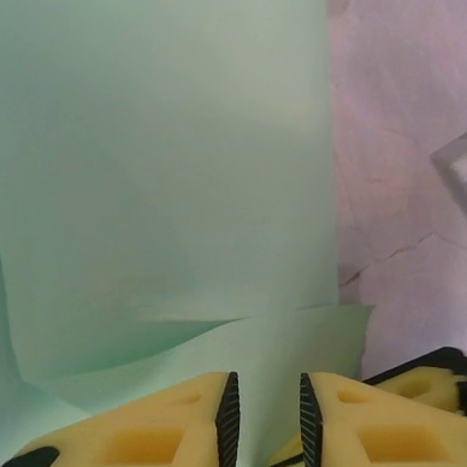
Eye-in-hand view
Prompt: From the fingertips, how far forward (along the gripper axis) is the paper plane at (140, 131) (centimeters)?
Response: 3.1 cm

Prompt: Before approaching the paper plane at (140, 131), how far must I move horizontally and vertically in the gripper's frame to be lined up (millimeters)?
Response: left: 28 mm, then up: 44 mm

